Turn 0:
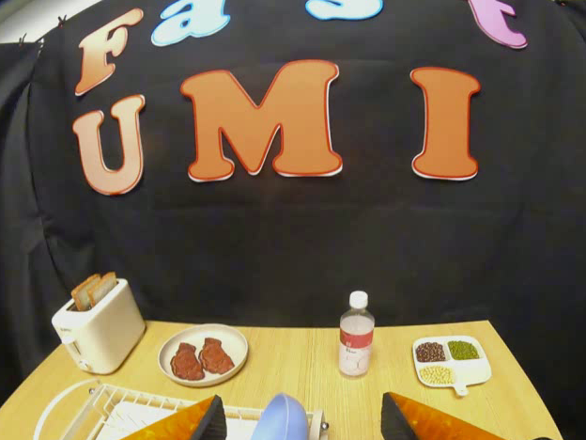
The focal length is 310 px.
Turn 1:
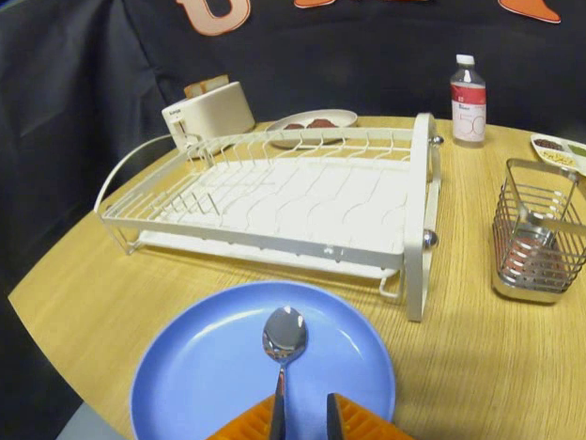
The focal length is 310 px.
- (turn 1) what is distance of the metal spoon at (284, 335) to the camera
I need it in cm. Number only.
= 19.7
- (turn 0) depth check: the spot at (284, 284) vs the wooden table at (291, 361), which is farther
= spot at (284, 284)
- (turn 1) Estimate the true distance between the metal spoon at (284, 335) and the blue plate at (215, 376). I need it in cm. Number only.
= 6.4
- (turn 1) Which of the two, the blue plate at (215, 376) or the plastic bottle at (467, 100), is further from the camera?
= plastic bottle
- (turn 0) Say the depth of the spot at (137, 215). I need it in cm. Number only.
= 70.6
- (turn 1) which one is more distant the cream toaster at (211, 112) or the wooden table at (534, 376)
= cream toaster
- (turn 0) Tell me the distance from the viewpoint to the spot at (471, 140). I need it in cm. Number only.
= 55.6
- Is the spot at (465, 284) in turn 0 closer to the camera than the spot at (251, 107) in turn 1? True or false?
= true
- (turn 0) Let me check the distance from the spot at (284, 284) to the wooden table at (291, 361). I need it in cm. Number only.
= 21.8
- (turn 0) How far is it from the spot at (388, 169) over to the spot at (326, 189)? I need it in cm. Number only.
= 13.5
